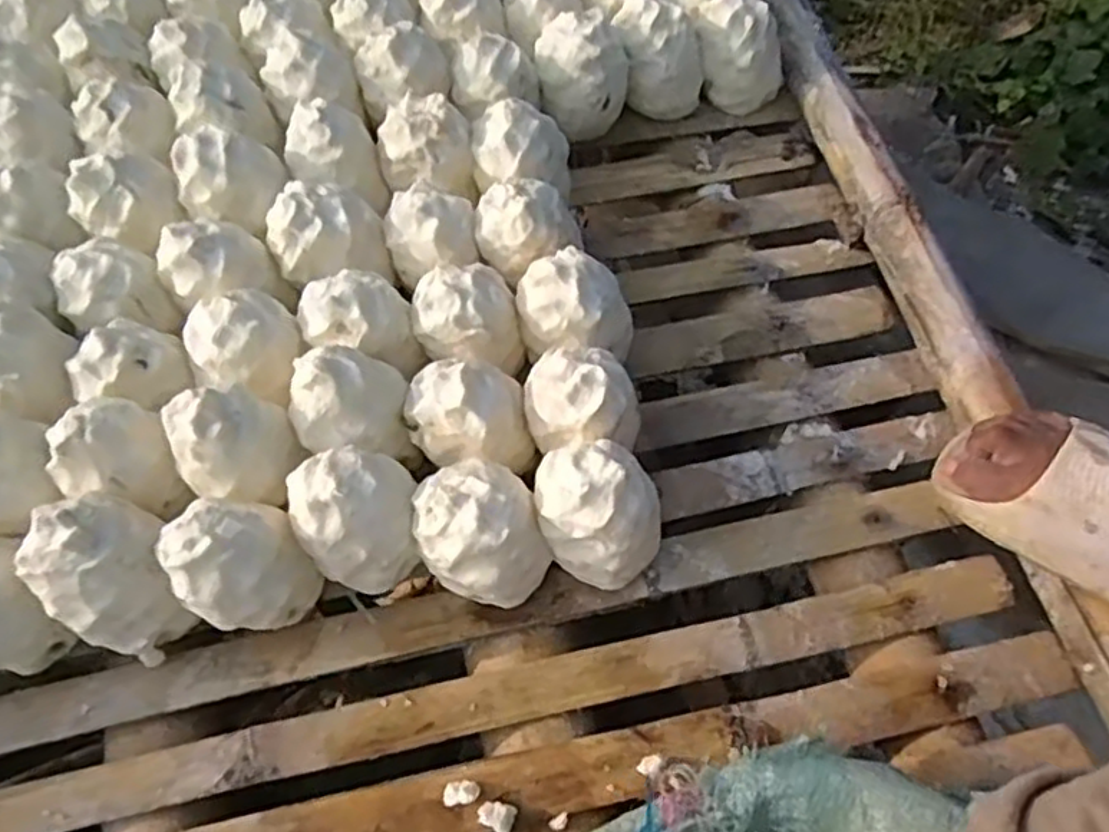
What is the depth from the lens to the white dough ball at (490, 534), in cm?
57.4
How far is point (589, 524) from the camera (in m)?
0.539
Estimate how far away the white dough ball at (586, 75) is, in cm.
76.7
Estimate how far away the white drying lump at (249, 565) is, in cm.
54.8
